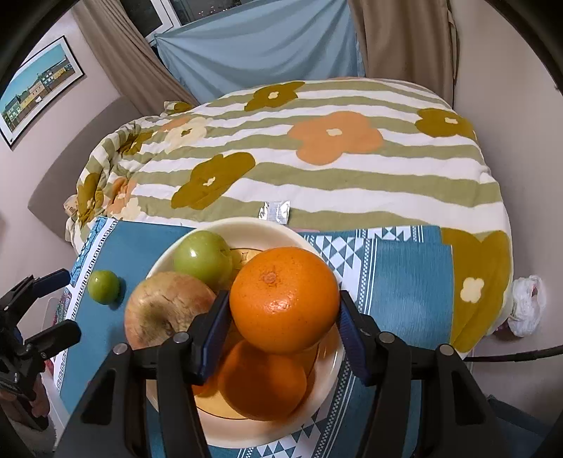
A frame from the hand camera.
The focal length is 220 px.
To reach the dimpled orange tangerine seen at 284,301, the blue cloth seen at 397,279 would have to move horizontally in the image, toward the left.
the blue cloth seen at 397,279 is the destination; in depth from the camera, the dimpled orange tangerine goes farther
